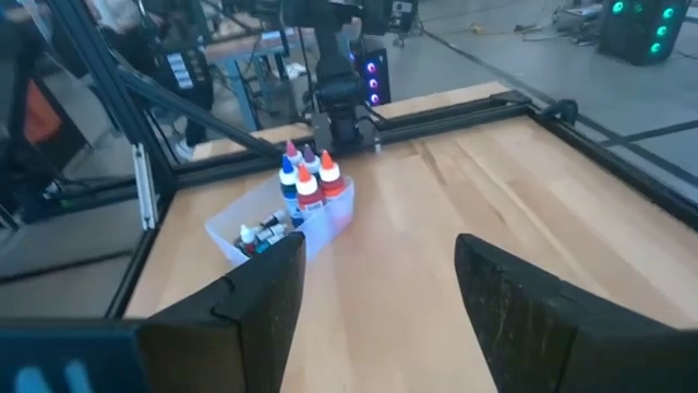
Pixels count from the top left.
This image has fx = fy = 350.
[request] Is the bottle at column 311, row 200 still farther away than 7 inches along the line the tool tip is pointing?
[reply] yes
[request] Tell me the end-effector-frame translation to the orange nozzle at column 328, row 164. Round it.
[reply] In the gripper's own frame, the offset from the fingertips to the orange nozzle at column 328, row 164 is 1 inch to the left, 3 inches down and 14 inches forward.
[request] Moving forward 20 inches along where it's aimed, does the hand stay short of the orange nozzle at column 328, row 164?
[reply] no
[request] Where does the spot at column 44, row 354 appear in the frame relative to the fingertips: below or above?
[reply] In the frame, the spot at column 44, row 354 is below the fingertips.
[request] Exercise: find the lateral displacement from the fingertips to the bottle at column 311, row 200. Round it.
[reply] For the bottle at column 311, row 200: 2 inches to the left.
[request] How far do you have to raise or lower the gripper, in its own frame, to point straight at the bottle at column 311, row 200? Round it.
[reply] For the arm to point straight at the bottle at column 311, row 200, its up/down shift in the gripper's frame is 5 inches down.
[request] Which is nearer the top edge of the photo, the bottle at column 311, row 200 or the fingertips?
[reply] The bottle at column 311, row 200 is closer to the top edge than the fingertips.
